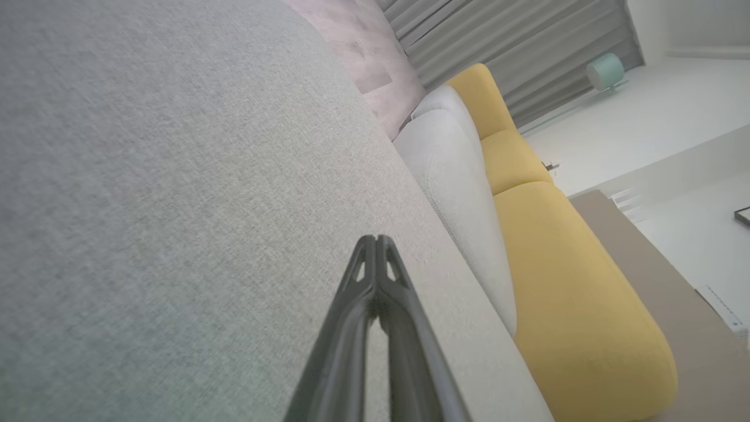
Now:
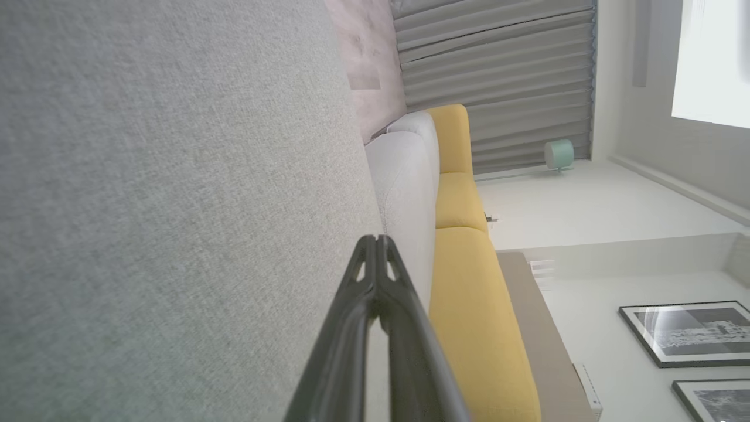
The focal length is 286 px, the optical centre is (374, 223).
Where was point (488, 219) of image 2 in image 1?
[549, 167]
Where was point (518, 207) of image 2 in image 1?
[577, 143]
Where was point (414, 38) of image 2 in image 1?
[409, 20]
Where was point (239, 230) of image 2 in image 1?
[292, 227]
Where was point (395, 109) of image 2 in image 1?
[413, 95]
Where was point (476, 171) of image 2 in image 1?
[518, 124]
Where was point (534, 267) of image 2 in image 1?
[617, 200]
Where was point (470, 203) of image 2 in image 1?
[523, 157]
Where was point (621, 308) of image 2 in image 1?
[737, 213]
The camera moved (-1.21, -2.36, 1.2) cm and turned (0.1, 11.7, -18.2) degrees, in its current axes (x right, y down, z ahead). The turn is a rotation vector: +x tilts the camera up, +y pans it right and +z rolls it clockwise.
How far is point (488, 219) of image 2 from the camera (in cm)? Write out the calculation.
In image 1: (549, 167)
Lens distortion: small
Without the rotation = (549, 167) rotated by (-0.1, -11.7, 18.2) degrees = (485, 216)
Disparity in x = 485 - 488 = -3 px, too small to triangulate
Depth ≈ 241.8 cm
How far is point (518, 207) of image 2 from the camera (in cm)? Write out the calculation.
In image 1: (577, 143)
Lens distortion: small
Without the rotation = (577, 143) rotated by (-0.1, -11.7, 18.2) degrees = (512, 204)
Disparity in x = 512 - 518 = -6 px, too small to triangulate
Depth ≈ 251.8 cm
